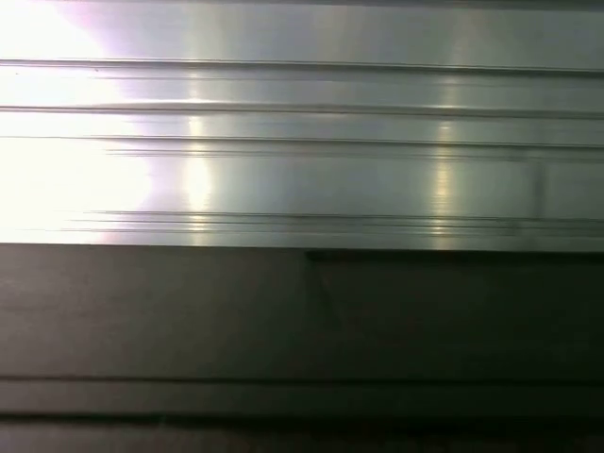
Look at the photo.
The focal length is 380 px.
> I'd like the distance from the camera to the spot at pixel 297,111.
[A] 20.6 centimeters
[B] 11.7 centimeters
[A]
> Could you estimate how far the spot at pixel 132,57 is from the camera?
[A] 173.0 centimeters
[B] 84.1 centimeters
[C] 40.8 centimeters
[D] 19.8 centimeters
[D]
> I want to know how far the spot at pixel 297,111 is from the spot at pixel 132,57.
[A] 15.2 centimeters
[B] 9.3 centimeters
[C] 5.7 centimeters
[B]
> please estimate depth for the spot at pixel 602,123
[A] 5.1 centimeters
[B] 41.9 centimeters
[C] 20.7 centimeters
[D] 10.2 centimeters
[C]
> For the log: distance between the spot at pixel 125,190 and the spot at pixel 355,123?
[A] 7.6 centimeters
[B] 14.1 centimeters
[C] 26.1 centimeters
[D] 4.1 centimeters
[B]
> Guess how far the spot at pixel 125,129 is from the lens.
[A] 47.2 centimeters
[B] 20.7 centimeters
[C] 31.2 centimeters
[B]
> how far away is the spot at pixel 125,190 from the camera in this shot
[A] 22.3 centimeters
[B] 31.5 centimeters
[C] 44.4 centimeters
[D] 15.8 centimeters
[A]
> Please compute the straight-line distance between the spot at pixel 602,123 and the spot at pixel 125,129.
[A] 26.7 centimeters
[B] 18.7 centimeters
[A]
